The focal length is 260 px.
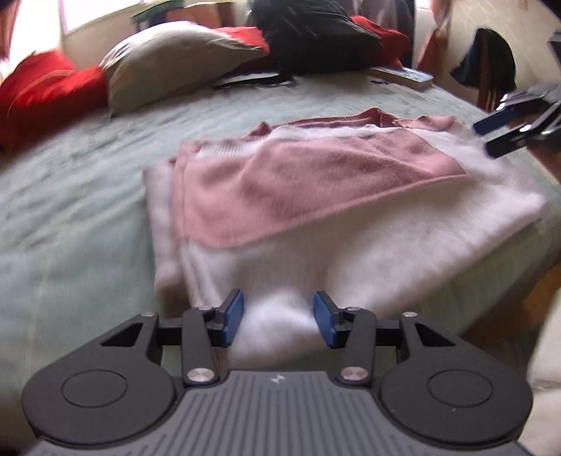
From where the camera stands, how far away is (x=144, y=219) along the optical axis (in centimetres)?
22.0

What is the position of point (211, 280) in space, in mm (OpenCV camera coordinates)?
(-40, 26, 155)

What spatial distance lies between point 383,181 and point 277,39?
627 millimetres

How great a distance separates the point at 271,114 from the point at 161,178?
24.6cm

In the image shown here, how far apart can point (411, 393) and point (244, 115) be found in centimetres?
43.8

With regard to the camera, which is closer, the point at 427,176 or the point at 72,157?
the point at 427,176

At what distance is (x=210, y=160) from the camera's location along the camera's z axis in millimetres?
257

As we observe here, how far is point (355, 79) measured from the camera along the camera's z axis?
2.051ft

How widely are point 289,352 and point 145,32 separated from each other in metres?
1.094

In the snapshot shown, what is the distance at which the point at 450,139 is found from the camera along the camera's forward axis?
0.317 meters

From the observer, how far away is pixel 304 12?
53.5cm

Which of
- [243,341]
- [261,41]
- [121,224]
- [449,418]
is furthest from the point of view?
[261,41]

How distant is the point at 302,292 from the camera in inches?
6.28

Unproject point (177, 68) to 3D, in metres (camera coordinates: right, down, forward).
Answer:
(-0.261, -0.436, 0.539)

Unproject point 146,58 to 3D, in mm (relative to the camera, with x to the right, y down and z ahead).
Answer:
(-357, -483, 519)

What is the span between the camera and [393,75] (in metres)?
0.672

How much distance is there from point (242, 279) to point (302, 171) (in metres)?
0.115

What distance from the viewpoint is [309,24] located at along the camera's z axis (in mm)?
534

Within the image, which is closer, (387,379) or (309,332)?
(387,379)

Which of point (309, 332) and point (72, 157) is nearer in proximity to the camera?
point (309, 332)

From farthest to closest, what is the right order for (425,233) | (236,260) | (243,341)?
(425,233)
(236,260)
(243,341)

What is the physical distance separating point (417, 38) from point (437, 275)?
2421 mm

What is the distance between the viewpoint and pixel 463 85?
97.2 cm
